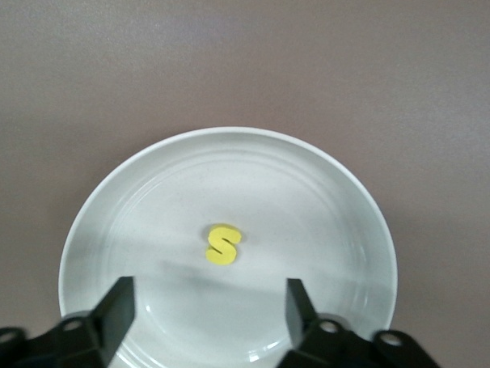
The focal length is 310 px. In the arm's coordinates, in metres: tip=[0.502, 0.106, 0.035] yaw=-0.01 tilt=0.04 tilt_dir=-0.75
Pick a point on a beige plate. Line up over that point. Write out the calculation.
Beige plate: pixel (134, 215)
Going straight down, the gripper lands at: (214, 264)
Gap right in the picture ≈ -0.046 m
Gap up in the picture ≈ 0.033 m
Picture right, in the arm's axes = (cos(yaw), sin(yaw)) = (cos(-0.01), sin(-0.01)) = (1.000, -0.010)
Picture up, in the arm's axes = (-sin(yaw), cos(yaw)) = (0.010, 1.000)
Move = gap right × picture right + gap up × picture up = -0.046 × (1.000, -0.010) + 0.033 × (0.010, 1.000) = (-0.046, 0.033) m
Target = tip + move = (0.502, 0.106) + (-0.046, 0.033) = (0.456, 0.139) m
Distance to move = √((-0.046)² + 0.033²) = 0.057 m
Lined up before the move (within 0.02 m)? 0.057 ≥ 0.02, so no
